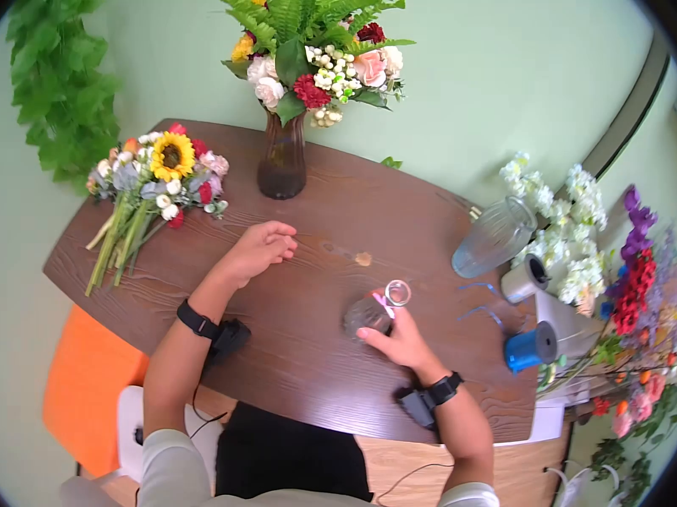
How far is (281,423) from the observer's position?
1.148ft

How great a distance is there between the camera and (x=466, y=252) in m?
0.482

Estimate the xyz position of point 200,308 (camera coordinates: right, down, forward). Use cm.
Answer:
(-17.7, 7.1, 29.8)

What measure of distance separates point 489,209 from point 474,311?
0.202 metres

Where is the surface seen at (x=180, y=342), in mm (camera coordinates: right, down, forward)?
(-192, 109, 262)

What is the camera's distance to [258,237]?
1.154 feet

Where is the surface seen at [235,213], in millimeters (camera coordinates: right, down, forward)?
(-198, -77, 474)

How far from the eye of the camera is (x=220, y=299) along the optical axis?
316 millimetres

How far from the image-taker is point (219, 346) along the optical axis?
0.313 metres

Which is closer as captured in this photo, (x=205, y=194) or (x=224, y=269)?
(x=224, y=269)

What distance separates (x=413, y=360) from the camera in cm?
33.6

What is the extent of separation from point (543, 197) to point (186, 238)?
762 millimetres

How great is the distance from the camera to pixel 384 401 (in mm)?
358

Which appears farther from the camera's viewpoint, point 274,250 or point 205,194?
point 205,194

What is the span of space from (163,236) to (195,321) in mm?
223

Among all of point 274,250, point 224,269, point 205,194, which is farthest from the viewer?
point 205,194

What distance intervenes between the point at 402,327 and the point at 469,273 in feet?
0.803

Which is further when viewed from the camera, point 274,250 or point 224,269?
point 274,250

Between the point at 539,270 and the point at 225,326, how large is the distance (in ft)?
2.009

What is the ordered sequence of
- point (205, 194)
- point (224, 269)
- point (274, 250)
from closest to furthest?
point (224, 269) → point (274, 250) → point (205, 194)

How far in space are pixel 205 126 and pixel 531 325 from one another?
3.493ft

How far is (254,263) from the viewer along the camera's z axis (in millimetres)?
329

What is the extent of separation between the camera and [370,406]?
0.348 metres
